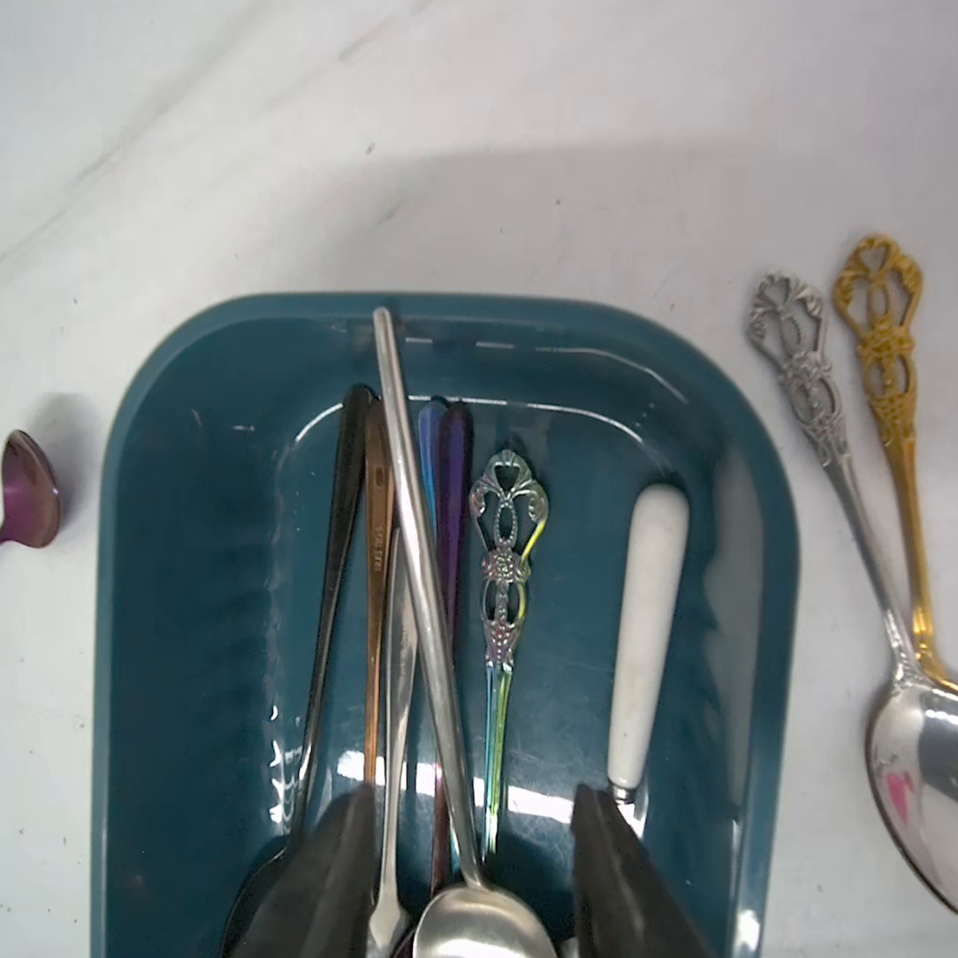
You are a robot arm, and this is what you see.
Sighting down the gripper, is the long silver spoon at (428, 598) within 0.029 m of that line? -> yep
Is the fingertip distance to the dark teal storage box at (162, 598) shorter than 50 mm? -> nope
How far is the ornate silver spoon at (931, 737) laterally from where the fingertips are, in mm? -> right 119 mm
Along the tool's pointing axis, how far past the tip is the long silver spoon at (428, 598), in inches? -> 2.6 in
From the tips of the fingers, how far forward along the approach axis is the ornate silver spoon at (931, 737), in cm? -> 5.0 cm
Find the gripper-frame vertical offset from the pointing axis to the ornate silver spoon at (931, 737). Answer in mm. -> down 36 mm
